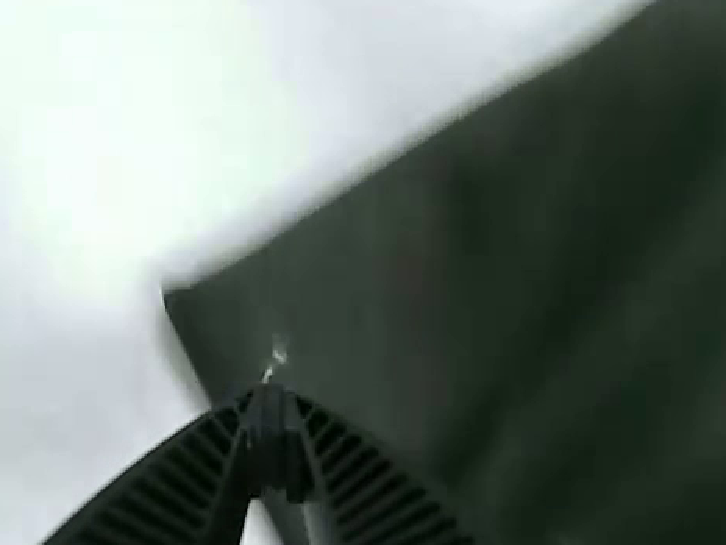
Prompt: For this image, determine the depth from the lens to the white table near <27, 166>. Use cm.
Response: Looks like 17.9 cm.

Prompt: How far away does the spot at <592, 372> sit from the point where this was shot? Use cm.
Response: I'd estimate 17.2 cm.

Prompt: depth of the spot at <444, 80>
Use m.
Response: Looks like 0.174 m.

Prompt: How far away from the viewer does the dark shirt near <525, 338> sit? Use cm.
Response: 17.3 cm from the camera.

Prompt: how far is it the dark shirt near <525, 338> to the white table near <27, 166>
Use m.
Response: Estimated: 0.133 m.

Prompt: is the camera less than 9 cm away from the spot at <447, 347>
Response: Nope

